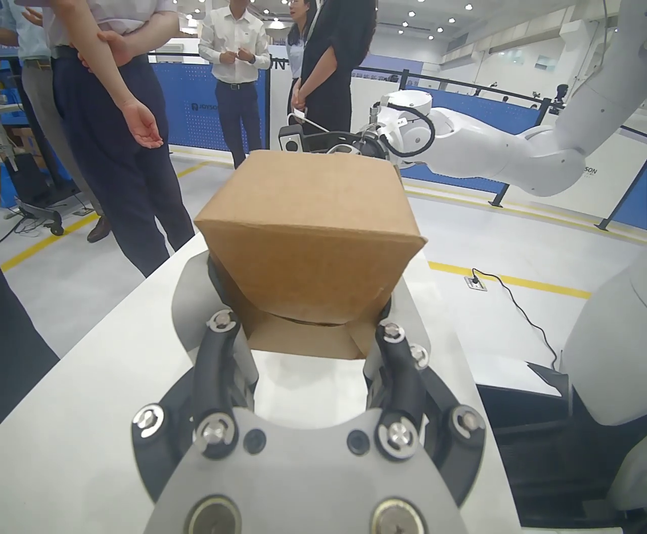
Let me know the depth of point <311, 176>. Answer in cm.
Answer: 9.4
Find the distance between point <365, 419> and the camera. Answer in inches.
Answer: 2.4
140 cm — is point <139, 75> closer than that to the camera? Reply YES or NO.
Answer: YES.
